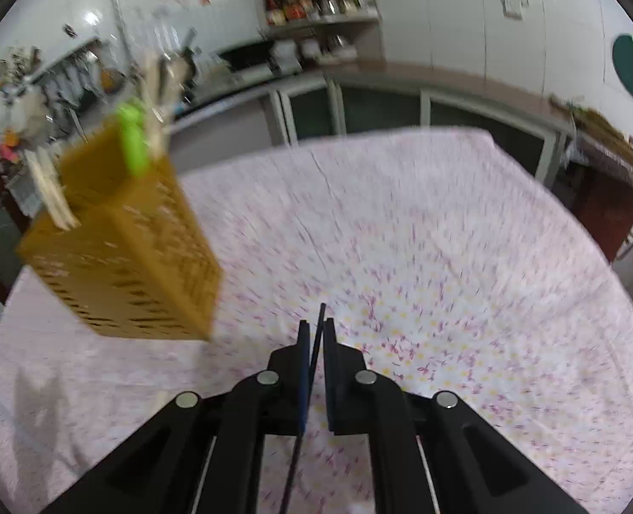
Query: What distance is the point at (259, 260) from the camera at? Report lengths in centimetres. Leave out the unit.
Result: 24.0
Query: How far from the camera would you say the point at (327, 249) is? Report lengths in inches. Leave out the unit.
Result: 9.4
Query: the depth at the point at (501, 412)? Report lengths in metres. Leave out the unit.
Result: 0.117
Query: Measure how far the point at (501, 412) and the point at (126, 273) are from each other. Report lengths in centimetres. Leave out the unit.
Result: 25.7
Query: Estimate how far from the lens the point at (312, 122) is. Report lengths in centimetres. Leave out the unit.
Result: 120.2
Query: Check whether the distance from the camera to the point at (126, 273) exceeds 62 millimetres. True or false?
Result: True.
